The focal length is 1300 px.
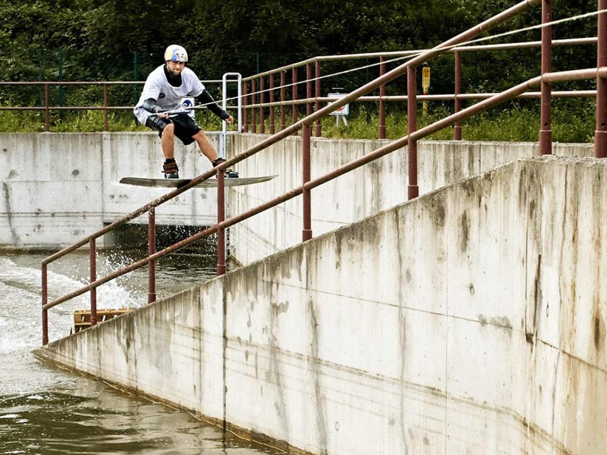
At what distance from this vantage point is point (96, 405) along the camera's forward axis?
11598mm

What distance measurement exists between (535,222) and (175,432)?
14.3ft

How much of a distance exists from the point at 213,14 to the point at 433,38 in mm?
6270

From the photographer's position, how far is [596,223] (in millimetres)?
6437

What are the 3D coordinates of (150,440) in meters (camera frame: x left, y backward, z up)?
(1.22, -10.27, -1.70)

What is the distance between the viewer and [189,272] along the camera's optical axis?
21169 mm

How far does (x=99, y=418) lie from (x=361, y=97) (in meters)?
3.56

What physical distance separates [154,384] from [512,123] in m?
6.88

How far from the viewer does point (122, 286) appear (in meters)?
19.3

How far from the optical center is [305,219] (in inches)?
392

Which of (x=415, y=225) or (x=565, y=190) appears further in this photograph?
(x=415, y=225)

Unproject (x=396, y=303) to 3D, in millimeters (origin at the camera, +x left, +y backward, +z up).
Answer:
(-624, -8751, -511)

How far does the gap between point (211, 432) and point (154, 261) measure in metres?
1.98

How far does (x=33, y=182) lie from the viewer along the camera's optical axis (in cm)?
2480

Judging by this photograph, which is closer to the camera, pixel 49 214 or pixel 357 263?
pixel 357 263

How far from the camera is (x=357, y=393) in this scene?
30.2 feet

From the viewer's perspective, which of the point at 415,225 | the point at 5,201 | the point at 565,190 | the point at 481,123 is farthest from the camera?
the point at 5,201

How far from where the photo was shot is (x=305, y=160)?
10.4m

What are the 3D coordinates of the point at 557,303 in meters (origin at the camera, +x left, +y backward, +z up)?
(-1.36, -6.96, -0.41)

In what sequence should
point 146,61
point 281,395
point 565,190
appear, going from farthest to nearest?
point 146,61 → point 281,395 → point 565,190

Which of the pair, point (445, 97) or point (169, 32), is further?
point (169, 32)

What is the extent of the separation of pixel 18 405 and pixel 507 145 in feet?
16.2

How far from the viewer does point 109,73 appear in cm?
3191
